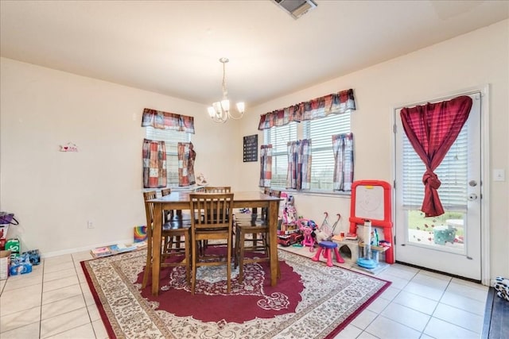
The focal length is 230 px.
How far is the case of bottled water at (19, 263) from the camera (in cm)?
271.5
